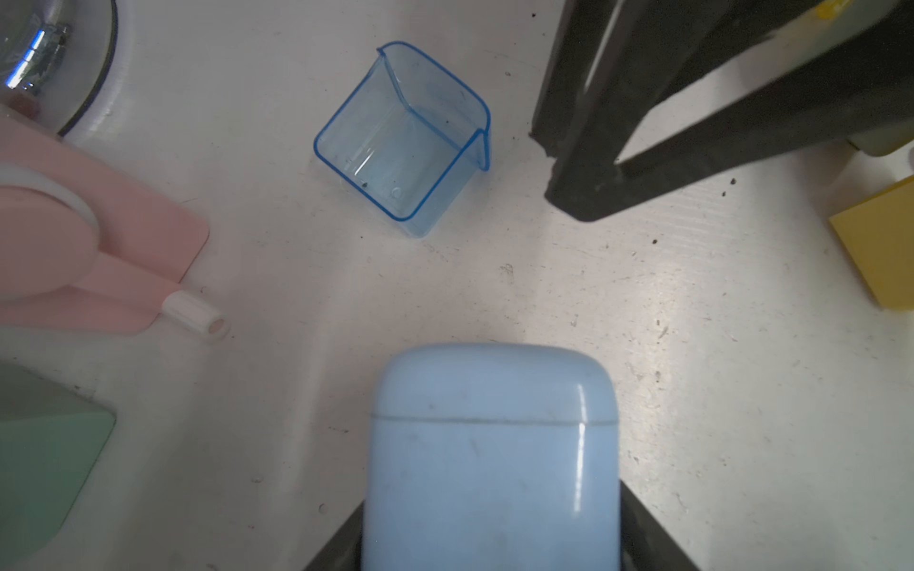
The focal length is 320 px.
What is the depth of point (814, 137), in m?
0.057
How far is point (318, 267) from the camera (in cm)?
15.1
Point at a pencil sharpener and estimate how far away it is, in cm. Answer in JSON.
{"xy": [494, 445], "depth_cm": 6.6}
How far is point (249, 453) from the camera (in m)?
0.139
